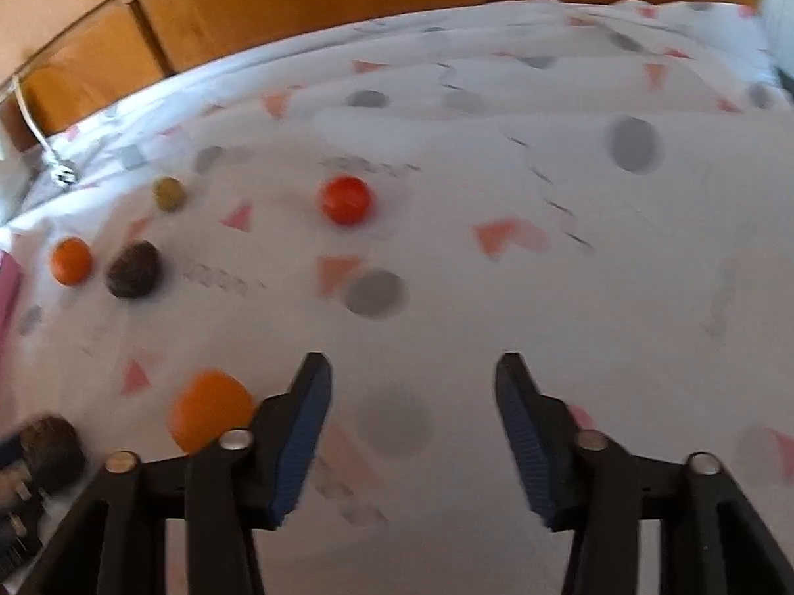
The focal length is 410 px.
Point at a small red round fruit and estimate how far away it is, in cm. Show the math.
Position in the image: (346, 200)
Edges: (319, 200), (373, 200)
Span in pixels = 373 - 319 = 54 px
Actual span ≈ 3.1 cm
Depth = focal length · actual span / span in pixels = 410 · 3.1 / 54 = 23.5 cm
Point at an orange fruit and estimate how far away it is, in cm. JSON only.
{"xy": [214, 404], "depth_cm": 13.9}
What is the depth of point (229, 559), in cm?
4.4
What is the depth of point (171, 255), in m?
0.24
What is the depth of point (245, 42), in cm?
37.9
